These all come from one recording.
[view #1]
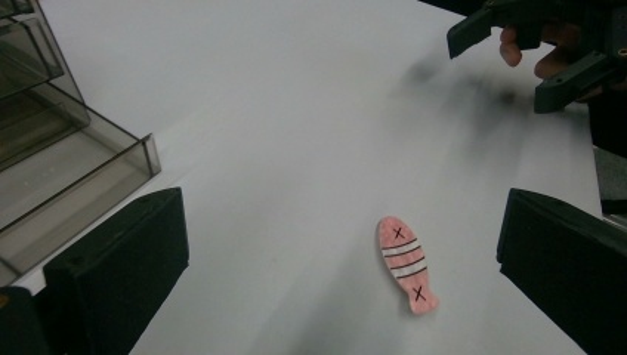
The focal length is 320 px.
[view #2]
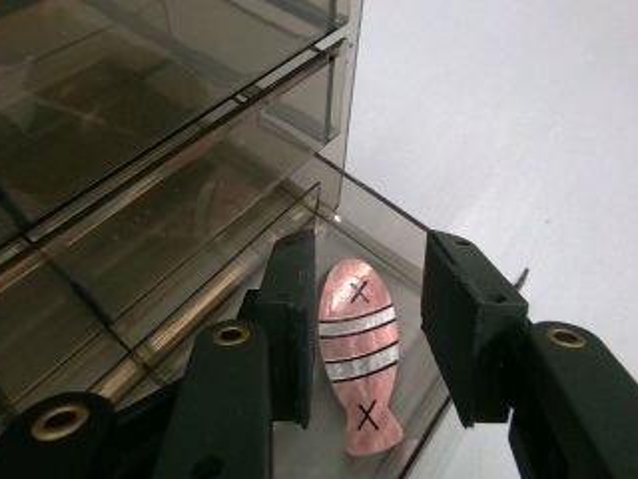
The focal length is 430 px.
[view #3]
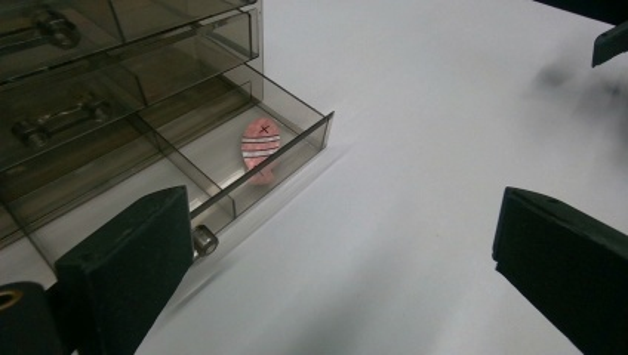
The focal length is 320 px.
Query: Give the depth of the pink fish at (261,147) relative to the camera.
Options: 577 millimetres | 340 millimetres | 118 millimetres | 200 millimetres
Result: 200 millimetres
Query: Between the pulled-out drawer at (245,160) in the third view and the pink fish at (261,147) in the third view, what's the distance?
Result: 15 millimetres
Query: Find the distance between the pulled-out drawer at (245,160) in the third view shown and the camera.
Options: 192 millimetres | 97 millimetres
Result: 192 millimetres
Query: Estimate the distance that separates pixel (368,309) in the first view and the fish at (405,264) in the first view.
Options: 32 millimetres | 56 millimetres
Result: 32 millimetres
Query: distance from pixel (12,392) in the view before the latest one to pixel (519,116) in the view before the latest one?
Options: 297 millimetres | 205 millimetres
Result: 205 millimetres
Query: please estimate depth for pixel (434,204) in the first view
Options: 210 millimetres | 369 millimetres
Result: 210 millimetres
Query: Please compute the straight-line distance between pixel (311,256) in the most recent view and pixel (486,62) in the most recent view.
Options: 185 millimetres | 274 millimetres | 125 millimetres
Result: 274 millimetres
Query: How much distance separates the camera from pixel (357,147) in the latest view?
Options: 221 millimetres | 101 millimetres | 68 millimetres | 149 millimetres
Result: 221 millimetres
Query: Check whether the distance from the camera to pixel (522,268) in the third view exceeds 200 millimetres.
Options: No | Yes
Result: No
